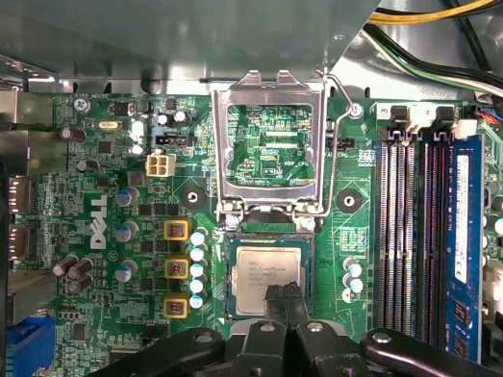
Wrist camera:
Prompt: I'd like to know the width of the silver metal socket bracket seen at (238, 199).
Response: roughly 0.047 meters

